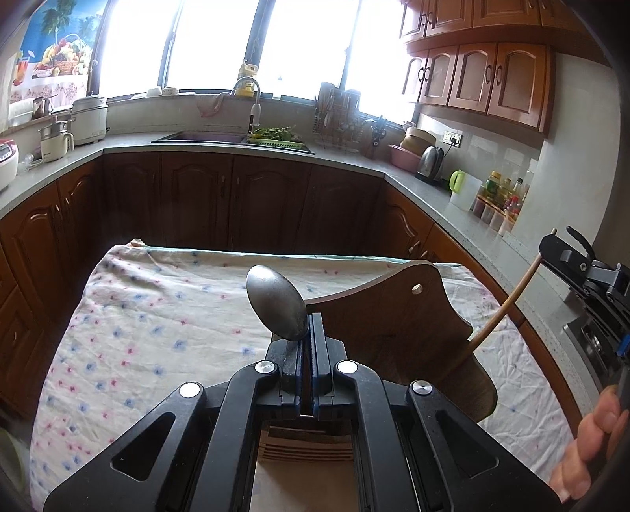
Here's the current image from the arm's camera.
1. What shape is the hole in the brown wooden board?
Round
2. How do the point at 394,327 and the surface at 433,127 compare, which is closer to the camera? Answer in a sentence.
The point at 394,327 is closest.
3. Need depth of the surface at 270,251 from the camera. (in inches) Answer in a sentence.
I'd estimate 50.0in.
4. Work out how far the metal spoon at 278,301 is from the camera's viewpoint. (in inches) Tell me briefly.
Maybe 3.7in.
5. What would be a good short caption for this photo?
Robot gripper working in a kitchen
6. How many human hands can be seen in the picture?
One
